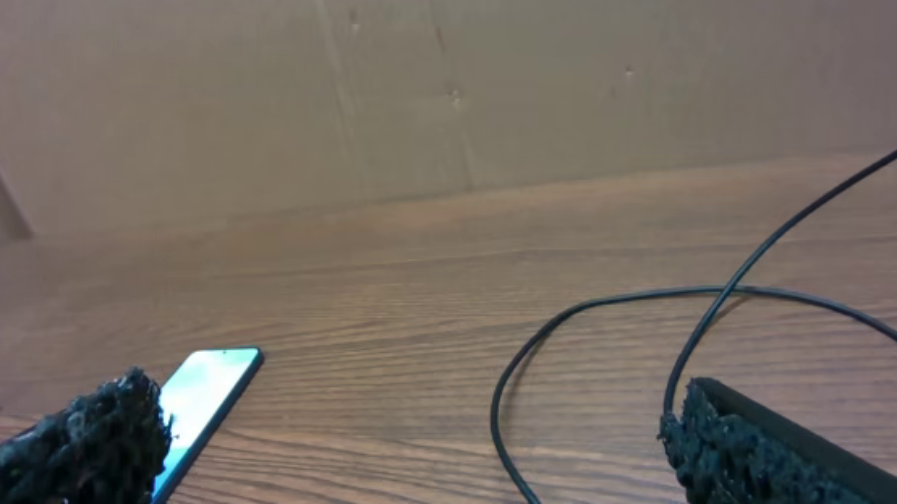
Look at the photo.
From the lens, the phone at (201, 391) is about 411 mm away.
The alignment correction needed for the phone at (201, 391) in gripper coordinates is 181 mm to the left and 229 mm down.
